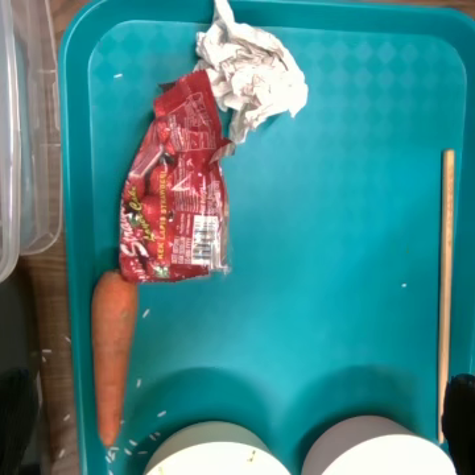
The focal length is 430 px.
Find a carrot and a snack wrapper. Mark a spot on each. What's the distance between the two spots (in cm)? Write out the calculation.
Carrot: pixel (115, 292), depth ~ 27.7 cm
Snack wrapper: pixel (174, 203), depth ~ 28.0 cm
Difference across the image ~ 6.9 cm
Depth difference = 28.0 - 27.7 = 0.3 cm
Distance = sqrt(difference across the image**2 + depth difference**2) = sqrt(6.9**2 + 0.3**2) = 6.9 cm
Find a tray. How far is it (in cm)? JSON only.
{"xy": [283, 347], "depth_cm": 32.7}
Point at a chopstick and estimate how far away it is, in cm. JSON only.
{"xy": [446, 238], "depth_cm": 33.2}
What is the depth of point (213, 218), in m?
0.287
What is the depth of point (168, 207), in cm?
27.9
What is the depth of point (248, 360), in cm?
32.5
